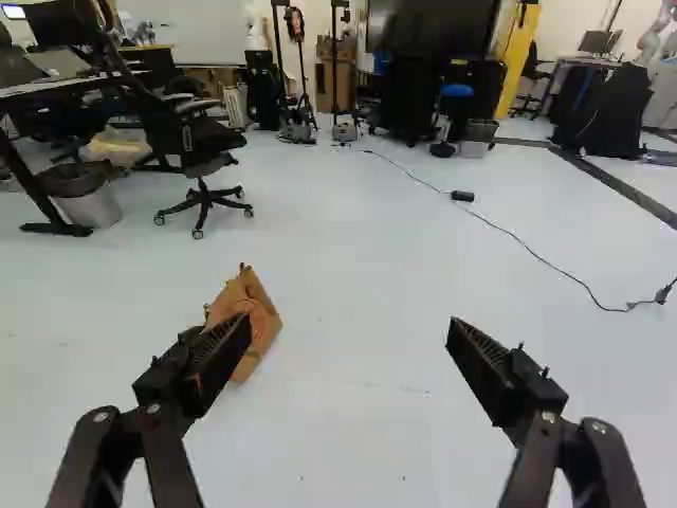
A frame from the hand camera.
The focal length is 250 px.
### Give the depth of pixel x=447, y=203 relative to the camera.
Approximately 2.13 m.

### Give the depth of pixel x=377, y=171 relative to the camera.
Approximately 2.65 m.

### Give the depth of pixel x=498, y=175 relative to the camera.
Approximately 2.65 m.

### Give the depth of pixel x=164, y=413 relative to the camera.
Approximately 0.10 m.

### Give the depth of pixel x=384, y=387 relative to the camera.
Approximately 0.98 m.

